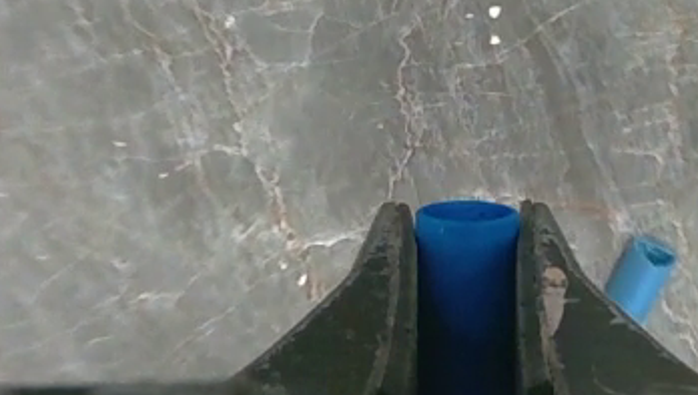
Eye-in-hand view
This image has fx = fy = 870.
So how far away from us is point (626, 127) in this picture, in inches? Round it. 8 in
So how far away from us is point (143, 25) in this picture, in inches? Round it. 10 in
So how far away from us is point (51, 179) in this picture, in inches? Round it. 11 in
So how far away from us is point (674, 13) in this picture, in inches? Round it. 8 in
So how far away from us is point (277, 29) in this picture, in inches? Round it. 9 in
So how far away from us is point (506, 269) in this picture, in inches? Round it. 5 in
